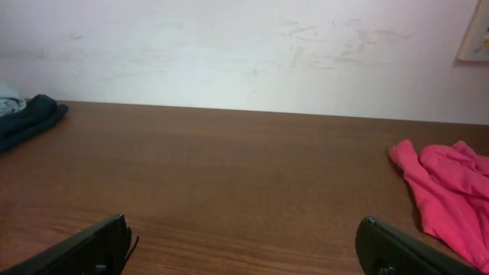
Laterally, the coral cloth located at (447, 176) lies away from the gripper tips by 300 mm to the right.
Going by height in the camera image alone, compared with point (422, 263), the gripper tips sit higher.
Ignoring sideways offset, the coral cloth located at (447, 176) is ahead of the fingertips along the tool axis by 235 mm.
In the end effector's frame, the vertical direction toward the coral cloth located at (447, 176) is down.
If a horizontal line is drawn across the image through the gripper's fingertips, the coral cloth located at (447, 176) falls above it.
